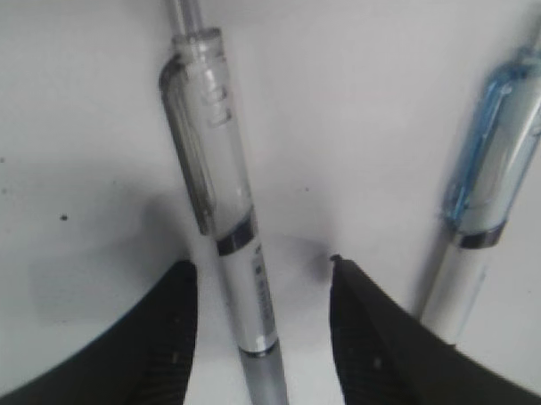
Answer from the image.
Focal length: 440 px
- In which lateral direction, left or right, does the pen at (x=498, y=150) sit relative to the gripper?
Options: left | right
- right
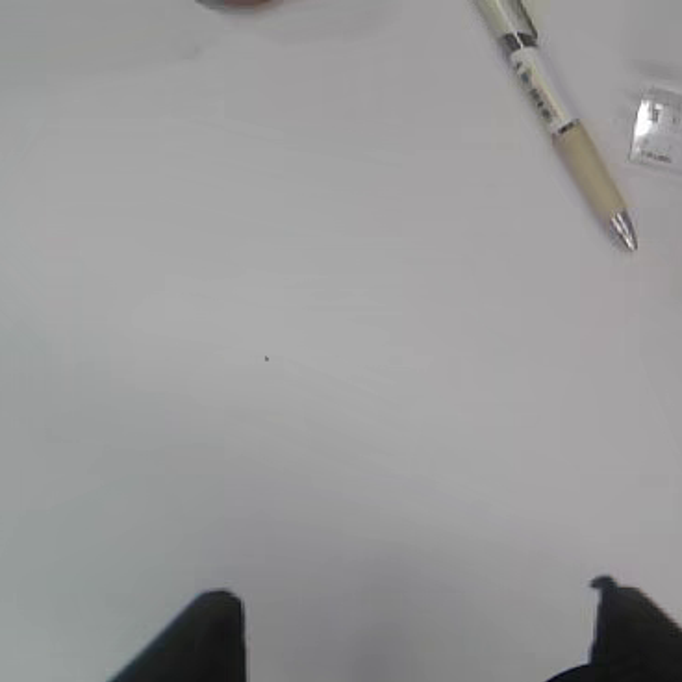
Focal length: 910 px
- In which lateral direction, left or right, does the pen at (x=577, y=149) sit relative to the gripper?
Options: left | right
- right
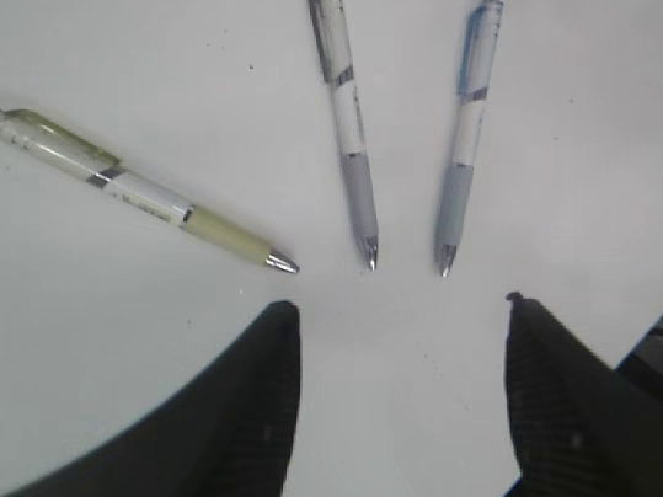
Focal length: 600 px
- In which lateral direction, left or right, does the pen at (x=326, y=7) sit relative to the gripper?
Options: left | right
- left
